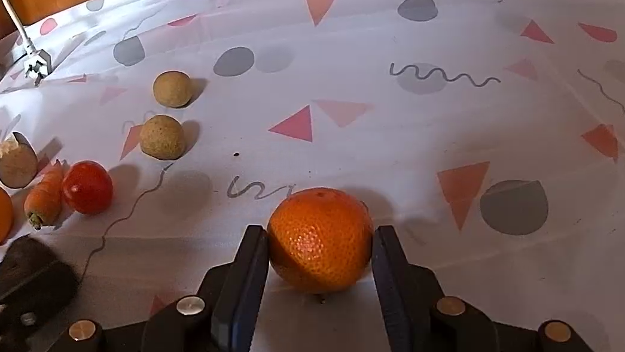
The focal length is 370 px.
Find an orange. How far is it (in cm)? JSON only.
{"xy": [319, 231], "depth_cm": 11.6}
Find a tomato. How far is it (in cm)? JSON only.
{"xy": [86, 188], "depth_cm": 16.3}
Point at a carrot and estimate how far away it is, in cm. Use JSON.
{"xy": [43, 205], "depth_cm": 16.2}
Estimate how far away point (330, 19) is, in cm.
26.4
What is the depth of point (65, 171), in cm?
20.0
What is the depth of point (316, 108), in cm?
20.9
